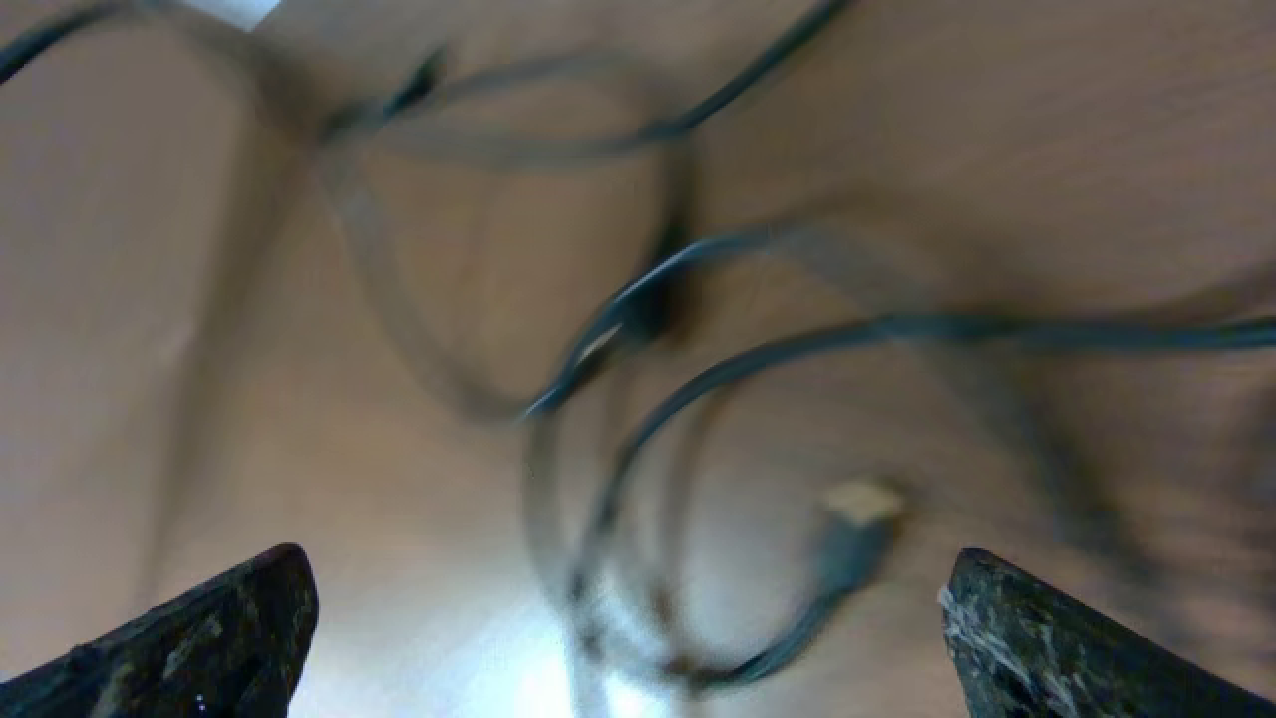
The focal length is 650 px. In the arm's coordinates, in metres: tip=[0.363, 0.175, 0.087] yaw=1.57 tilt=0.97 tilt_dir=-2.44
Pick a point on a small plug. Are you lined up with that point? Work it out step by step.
Small plug: pixel (866, 505)
Spot straight below the gripper: (902, 566)
Gap right in the image ≈ -0.008 m
Gap up in the image ≈ 0.016 m
Image right, in the arm's axes = (cos(yaw), sin(yaw)) = (cos(1.57), sin(1.57)) = (0.001, 1.000)
Image up, in the arm's axes = (-sin(yaw), cos(yaw)) = (-1.000, 0.001)
Move = gap right × image right + gap up × image up = -0.008 × (0.001, 1.000) + 0.016 × (-1.000, 0.001) = (-0.016, -0.008) m
Target = tip + move = (0.363, 0.175) + (-0.016, -0.008) = (0.347, 0.167) m
Length of the move = √((-0.016)² + (-0.008)²) = 0.018 m
Lined up (within 0.02 m)? 0.018 < 0.02, so yes
